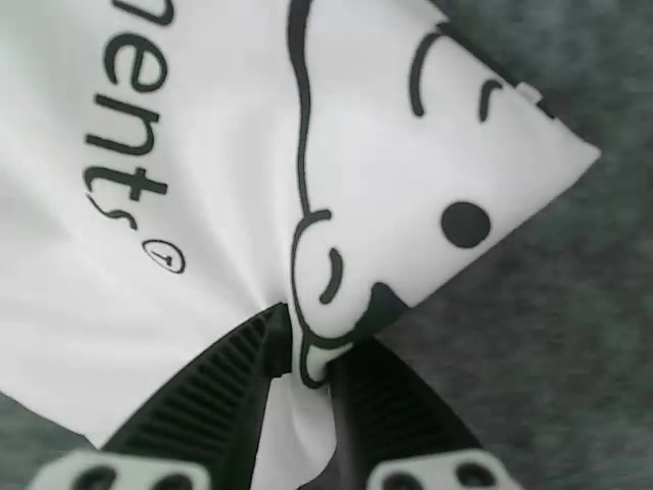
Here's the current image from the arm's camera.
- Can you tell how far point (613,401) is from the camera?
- 0.185 m, roughly.
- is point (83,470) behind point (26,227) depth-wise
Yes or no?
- no
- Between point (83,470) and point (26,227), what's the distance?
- Somewhere around 0.094 m.
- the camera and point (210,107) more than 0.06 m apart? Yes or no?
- yes
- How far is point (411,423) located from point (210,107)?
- ~0.090 m
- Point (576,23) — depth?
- 0.127 m.
